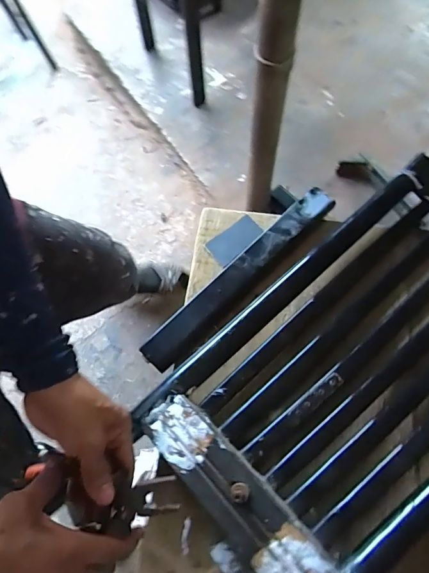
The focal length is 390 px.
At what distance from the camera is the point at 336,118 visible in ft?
4.691

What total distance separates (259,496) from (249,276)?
1.049 ft

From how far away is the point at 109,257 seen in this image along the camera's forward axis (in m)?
0.639

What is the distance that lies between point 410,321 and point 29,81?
193.0cm

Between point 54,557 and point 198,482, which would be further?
point 198,482

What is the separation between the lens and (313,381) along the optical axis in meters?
0.593

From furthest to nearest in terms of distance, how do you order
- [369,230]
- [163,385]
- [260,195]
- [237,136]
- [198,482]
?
[237,136]
[260,195]
[369,230]
[163,385]
[198,482]

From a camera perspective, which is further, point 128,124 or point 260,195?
point 128,124

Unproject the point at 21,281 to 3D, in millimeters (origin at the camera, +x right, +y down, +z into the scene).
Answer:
(-185, -5, 375)

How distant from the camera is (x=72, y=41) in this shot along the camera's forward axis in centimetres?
183.6

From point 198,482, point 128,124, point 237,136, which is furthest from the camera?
point 128,124

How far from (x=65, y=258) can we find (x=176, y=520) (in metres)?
0.396

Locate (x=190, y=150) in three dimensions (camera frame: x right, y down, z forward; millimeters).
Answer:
(-88, -497, 1426)

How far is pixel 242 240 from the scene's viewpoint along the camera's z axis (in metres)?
0.697

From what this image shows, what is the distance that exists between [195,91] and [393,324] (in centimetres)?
123.7

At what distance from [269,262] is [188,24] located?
1361mm

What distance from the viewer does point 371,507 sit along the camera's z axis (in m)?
0.522

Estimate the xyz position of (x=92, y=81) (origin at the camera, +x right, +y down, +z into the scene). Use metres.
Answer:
(-0.536, -0.902, 1.714)

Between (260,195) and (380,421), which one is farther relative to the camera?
(260,195)

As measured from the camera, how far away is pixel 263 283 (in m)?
0.638

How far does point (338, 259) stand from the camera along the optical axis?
2.139 ft

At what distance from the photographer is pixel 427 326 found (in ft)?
2.051

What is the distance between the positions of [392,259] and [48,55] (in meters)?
1.847
